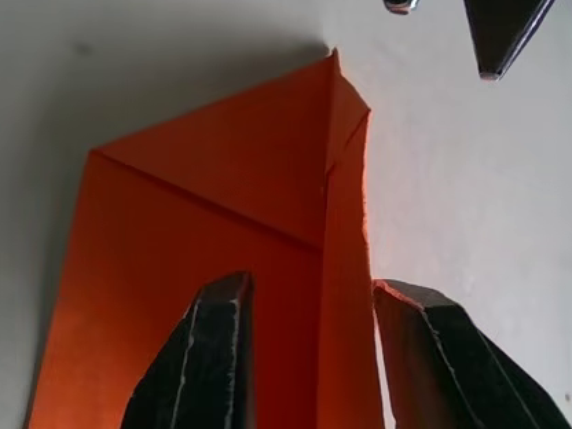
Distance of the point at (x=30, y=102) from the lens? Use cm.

11.6 cm

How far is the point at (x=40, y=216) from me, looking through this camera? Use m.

0.112 m

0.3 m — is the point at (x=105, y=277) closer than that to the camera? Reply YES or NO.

YES

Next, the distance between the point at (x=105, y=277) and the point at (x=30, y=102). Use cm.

4.1 cm

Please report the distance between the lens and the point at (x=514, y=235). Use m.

0.230 m

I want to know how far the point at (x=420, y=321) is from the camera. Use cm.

7.8 cm

